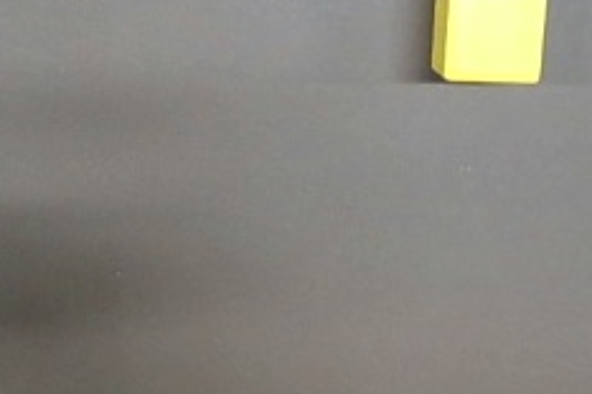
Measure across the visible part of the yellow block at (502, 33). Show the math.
True span ≈ 5.8 cm
Endpoints: (430, 33), (544, 33)
Span in the image = 544 - 430 = 114 px
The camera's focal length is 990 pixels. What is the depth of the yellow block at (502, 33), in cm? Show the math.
Depth = focal length × true span / span in the image = 990 × 5.8 / 114 = 50.4 cm
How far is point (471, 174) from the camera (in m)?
0.565
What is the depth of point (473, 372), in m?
0.595
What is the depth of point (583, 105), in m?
0.555
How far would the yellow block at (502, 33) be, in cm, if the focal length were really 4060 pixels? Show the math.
Depth = focal length × true span / span in the image = 4060 × 5.8 / 114 = 206.6 cm
